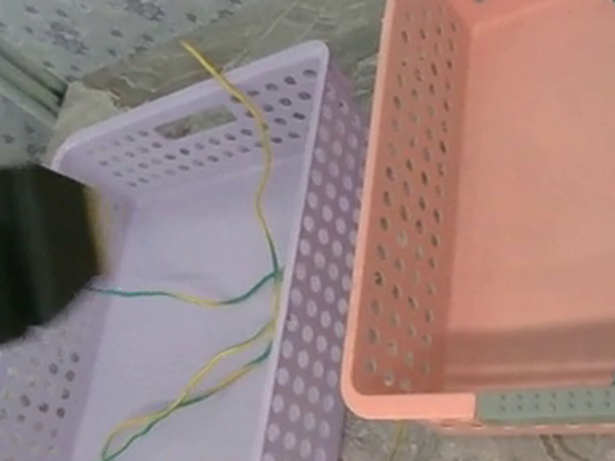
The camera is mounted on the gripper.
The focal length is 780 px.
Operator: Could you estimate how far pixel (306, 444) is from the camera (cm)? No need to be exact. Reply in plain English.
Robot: The z-distance from the camera to pixel (306, 444) is 40 centimeters.
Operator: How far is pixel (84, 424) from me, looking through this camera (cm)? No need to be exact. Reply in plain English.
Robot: Seen from the camera, pixel (84, 424) lies at a depth of 56 centimeters.
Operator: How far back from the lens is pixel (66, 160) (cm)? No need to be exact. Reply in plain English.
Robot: Measured from the camera, pixel (66, 160) is 61 centimeters away.
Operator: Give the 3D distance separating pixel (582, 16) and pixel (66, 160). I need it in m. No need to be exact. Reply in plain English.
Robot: As the crow flies, pixel (582, 16) to pixel (66, 160) is 0.37 meters.
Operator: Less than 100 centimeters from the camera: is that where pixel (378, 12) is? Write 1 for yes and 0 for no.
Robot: 1
